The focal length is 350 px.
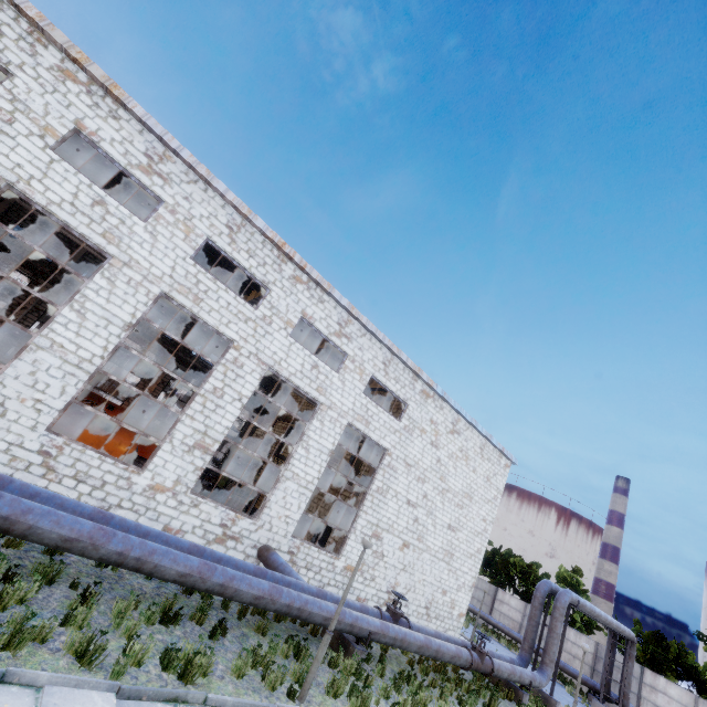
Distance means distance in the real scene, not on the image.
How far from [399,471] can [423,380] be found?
4763mm

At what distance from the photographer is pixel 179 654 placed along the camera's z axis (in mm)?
6691

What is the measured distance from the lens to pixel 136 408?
85.4 ft

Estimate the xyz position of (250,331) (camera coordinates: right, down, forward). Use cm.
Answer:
(-390, -81, 1336)

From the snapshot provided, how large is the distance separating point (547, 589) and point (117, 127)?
2779 cm

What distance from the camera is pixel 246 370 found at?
13.2 meters

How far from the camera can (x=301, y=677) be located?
7.96 metres

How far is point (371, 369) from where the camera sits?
16781 millimetres

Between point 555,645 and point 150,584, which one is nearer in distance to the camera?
point 150,584

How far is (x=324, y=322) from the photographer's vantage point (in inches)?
603

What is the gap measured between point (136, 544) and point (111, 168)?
15075mm

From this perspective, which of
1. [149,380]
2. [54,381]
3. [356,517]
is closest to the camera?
[54,381]

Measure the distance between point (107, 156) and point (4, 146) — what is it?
2344mm

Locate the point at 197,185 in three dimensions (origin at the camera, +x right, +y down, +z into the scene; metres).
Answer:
(-5.49, -5.92, 12.42)

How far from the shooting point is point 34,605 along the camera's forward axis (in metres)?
6.12

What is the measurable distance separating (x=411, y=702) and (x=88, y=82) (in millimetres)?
19875

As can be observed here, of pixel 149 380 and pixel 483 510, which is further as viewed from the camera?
pixel 149 380

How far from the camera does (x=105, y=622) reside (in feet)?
21.9

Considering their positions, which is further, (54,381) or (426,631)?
(426,631)

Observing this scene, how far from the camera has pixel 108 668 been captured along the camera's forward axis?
5645mm

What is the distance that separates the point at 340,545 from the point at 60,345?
42.7 ft

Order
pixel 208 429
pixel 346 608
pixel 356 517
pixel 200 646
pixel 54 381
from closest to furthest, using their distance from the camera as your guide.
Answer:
pixel 200 646 < pixel 54 381 < pixel 346 608 < pixel 208 429 < pixel 356 517

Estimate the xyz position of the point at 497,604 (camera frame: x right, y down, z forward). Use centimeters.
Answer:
(1408, 2455, 3453)
